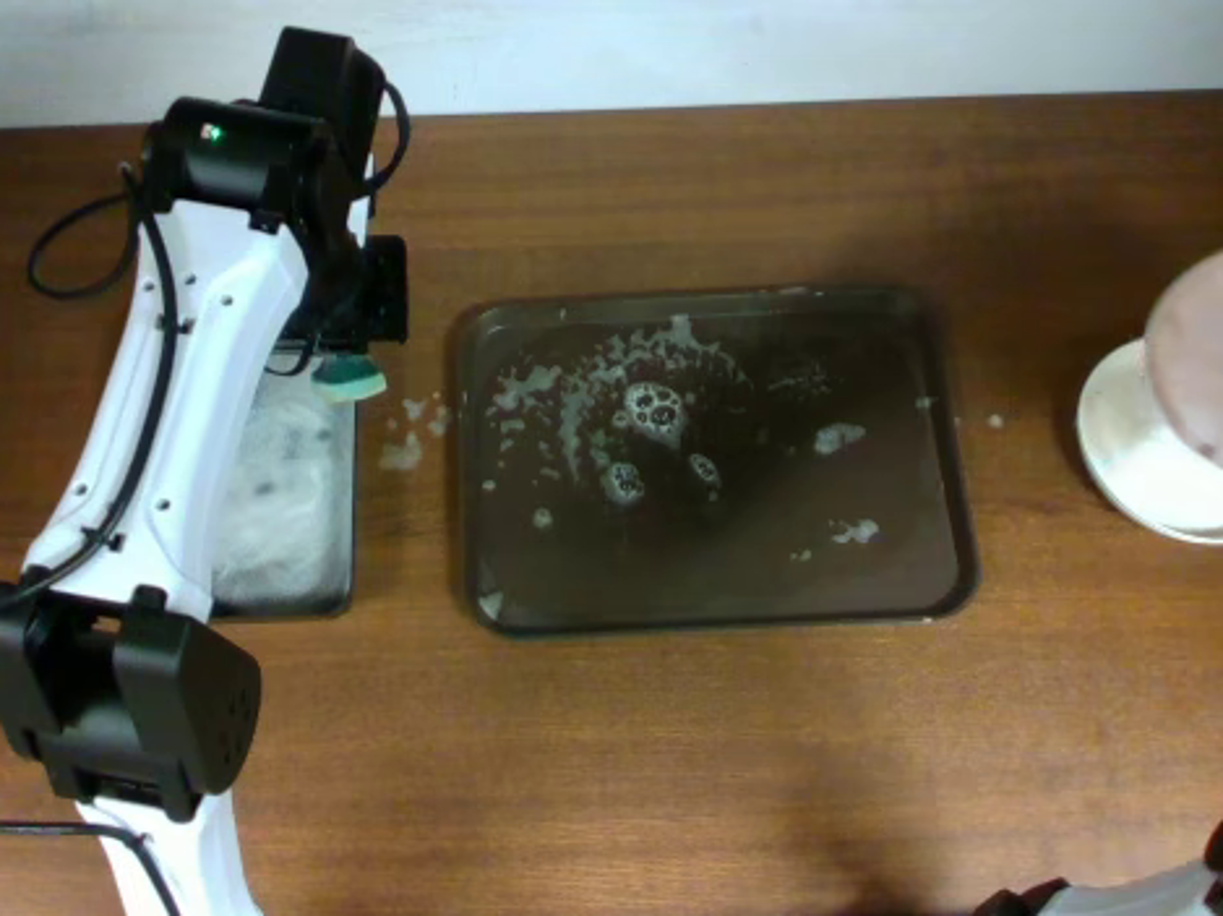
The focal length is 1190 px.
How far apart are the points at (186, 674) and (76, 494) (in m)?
0.088
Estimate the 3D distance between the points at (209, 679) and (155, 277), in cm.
17.3
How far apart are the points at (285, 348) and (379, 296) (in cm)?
6.5
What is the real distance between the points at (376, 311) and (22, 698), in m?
0.311
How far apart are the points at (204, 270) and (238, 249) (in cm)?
1.7
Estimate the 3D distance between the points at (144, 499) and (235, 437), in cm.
6.2
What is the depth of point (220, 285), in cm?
50.9
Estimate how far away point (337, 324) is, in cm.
69.9
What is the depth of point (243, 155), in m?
0.528
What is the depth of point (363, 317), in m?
0.707
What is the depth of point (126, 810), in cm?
54.1
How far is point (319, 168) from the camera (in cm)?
53.8
